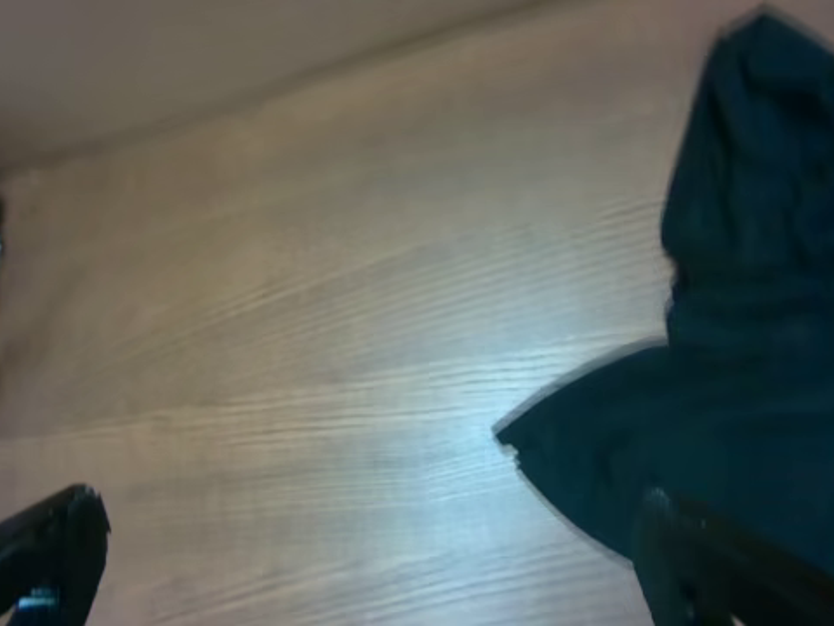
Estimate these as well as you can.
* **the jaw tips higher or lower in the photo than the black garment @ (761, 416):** lower
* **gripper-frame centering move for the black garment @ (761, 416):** right by 30 centimeters and down by 18 centimeters
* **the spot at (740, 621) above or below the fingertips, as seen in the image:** below
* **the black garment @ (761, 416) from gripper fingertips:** 45 centimeters
